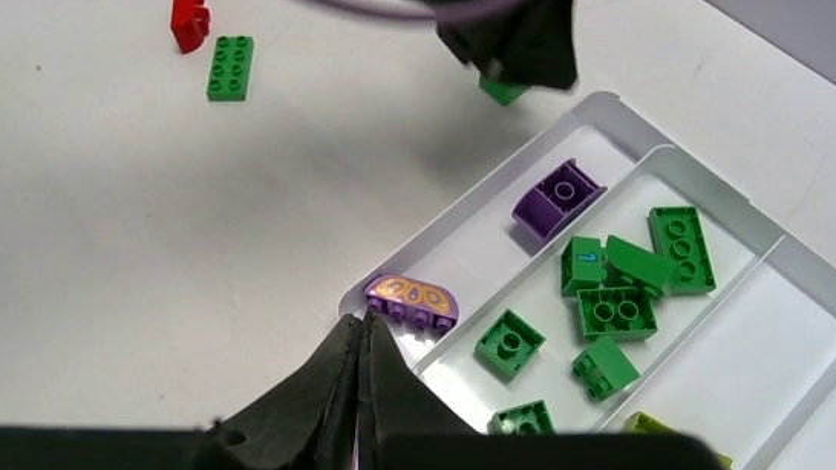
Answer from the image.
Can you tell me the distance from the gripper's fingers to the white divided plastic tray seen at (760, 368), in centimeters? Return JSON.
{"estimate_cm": 35.9}

